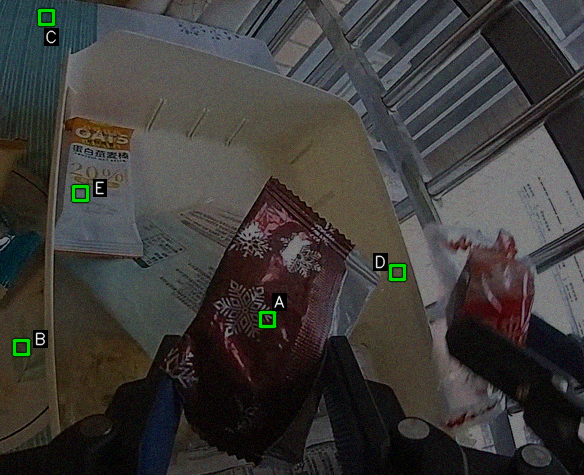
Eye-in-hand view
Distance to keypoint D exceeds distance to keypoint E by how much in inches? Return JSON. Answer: {"value_in": 3.5}
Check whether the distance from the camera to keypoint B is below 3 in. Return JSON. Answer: {"value": false}
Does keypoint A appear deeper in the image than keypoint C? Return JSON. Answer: {"value": false}
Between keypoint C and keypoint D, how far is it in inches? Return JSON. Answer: {"value_in": 15.7}
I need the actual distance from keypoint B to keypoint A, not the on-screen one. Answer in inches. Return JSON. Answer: {"value_in": 7.1}
